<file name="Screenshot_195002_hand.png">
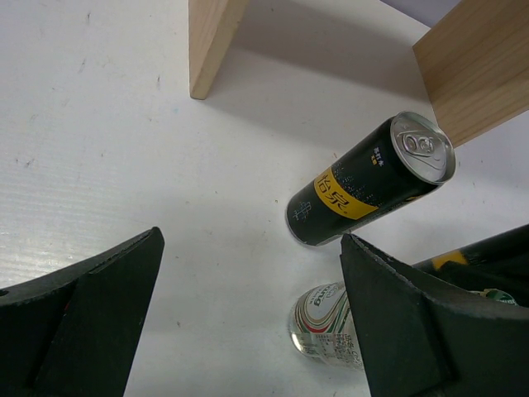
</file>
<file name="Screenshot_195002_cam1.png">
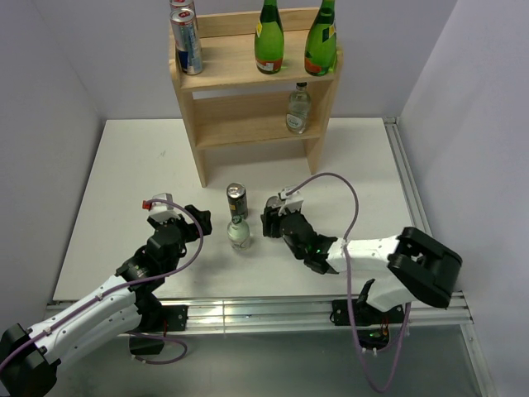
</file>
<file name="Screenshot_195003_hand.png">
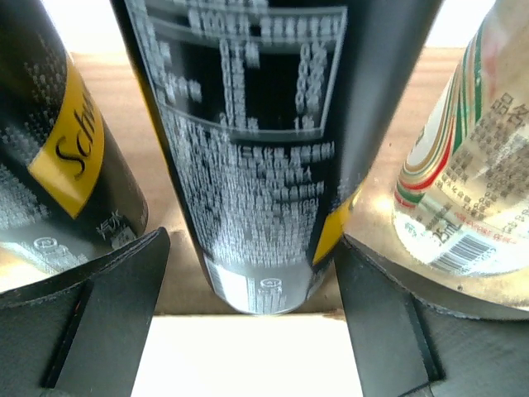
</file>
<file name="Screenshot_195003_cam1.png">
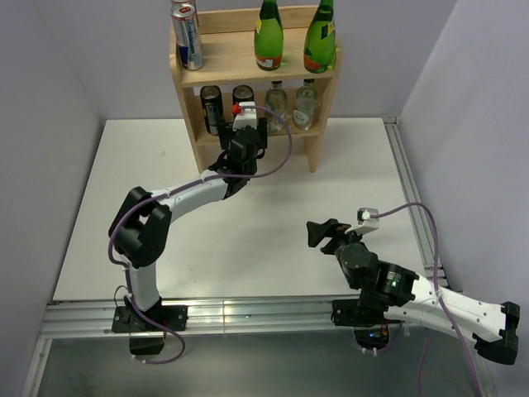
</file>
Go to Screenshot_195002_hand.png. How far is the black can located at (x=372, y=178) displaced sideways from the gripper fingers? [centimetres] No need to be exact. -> 8cm right
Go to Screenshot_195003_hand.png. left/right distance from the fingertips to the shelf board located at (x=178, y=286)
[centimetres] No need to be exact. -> 3cm left
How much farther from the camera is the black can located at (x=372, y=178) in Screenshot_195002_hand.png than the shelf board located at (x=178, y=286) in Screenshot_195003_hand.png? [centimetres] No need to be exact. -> 7cm
